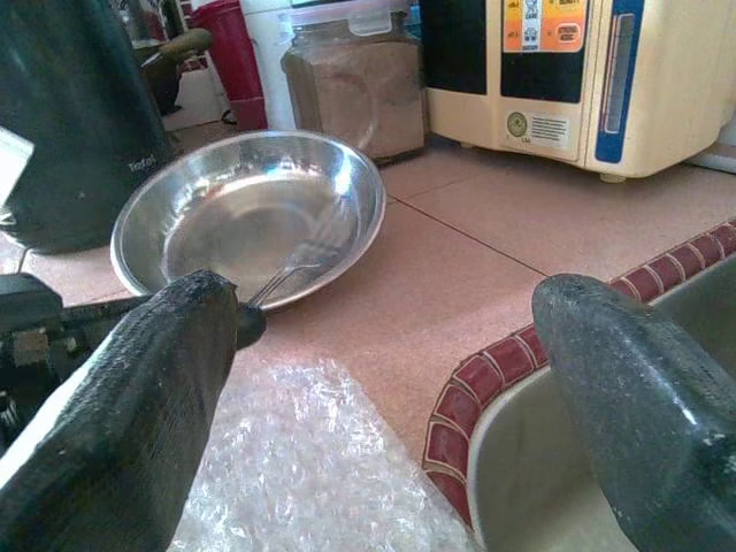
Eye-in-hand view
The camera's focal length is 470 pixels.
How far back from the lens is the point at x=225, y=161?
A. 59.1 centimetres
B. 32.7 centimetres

B

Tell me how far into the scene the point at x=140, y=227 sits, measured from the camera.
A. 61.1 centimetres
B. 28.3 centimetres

B

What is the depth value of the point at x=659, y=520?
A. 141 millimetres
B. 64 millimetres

B

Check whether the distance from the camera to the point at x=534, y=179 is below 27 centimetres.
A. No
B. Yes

A

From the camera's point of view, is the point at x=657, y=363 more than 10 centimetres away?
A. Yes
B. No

B

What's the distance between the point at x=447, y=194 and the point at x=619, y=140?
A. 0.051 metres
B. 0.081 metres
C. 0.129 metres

C

